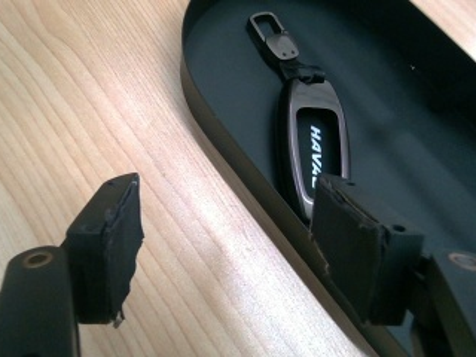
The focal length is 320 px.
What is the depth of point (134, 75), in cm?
20.3
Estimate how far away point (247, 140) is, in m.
0.197
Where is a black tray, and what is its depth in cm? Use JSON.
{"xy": [430, 164], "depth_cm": 20.4}
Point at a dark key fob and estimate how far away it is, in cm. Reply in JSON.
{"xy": [311, 134], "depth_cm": 19.1}
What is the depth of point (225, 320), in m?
0.165
